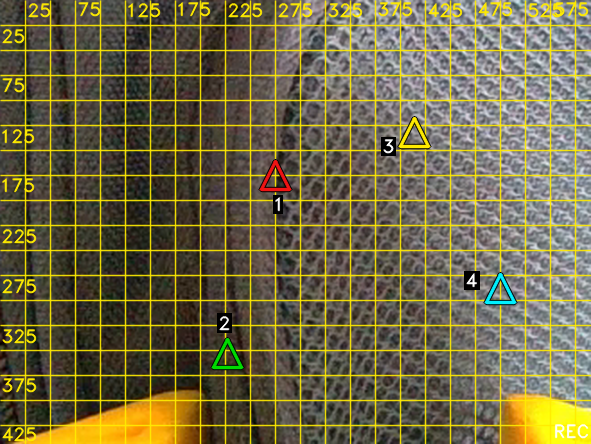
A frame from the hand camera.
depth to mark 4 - 9.9 cm
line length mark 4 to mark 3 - 2.6 cm
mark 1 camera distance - 8.4 cm
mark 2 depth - 8.6 cm
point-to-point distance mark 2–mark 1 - 2.2 cm
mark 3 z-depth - 9.2 cm
